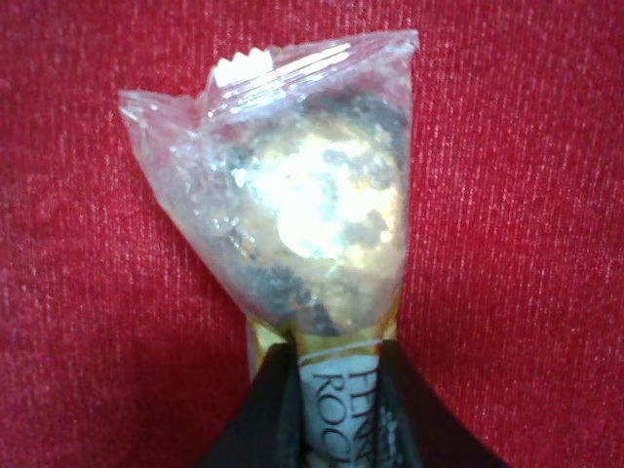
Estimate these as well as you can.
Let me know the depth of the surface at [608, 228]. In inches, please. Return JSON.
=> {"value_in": 5.3}
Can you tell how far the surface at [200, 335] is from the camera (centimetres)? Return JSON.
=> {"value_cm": 14.1}
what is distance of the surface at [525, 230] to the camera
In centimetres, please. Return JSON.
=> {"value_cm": 13.4}
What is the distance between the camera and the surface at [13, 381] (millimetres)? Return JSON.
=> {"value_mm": 146}
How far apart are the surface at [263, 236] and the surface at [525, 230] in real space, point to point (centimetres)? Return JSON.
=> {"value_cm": 6.7}
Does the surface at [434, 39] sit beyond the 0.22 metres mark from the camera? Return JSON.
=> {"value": false}
